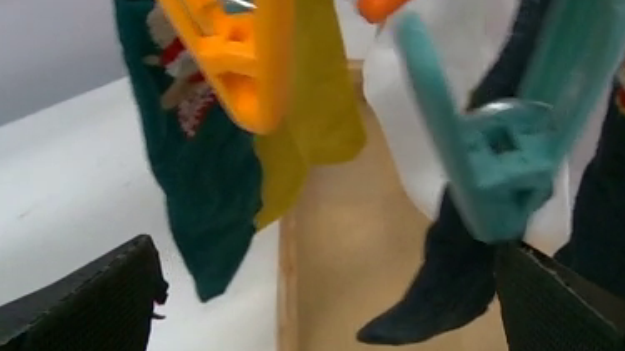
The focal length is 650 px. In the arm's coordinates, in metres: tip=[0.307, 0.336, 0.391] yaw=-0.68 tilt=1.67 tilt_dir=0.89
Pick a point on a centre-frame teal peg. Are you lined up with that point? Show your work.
Centre-frame teal peg: pixel (502, 125)
Spot straight below the gripper: below the picture
Error right in the picture ≈ 0.034 m
Error up in the picture ≈ 0.010 m
Picture right, in the arm's axes = (cos(yaw), sin(yaw)) = (cos(-0.68), sin(-0.68)) = (0.778, -0.629)
Picture up, in the arm's axes = (-sin(yaw), cos(yaw)) = (0.629, 0.778)
Move = error right * picture right + error up * picture up = 0.034 * (0.778, -0.629) + 0.010 * (0.629, 0.778) = (0.033, -0.014) m
Goal = tip + move = (0.307, 0.336) + (0.033, -0.014) = (0.340, 0.322) m
Distance to move = sqrt(0.033^2 + (-0.014)^2) = 0.036 m
Lined up (within 0.02 m)? 0.036 >= 0.02, so no
